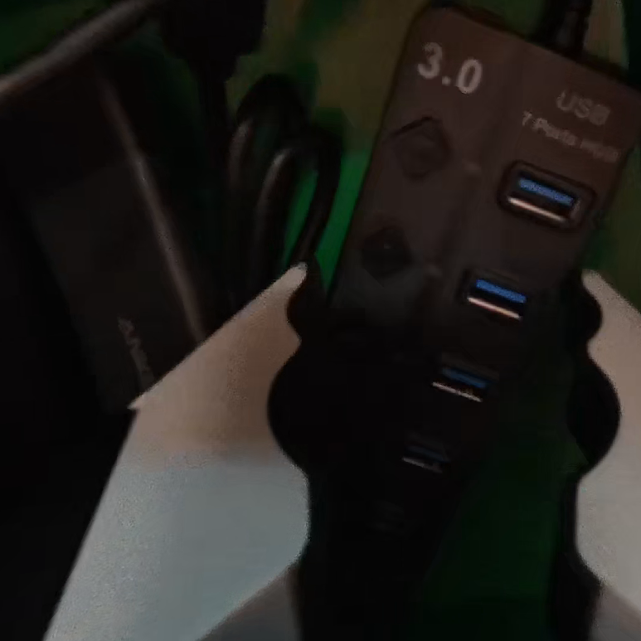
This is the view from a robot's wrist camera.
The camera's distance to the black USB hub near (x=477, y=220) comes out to twelve centimetres.
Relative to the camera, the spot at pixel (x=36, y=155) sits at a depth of fourteen centimetres.
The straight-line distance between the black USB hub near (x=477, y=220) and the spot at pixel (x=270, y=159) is four centimetres.
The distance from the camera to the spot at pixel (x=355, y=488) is sixteen centimetres.
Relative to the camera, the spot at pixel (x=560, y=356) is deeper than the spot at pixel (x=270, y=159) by two centimetres.
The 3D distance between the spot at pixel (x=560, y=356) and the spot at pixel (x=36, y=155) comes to twelve centimetres.
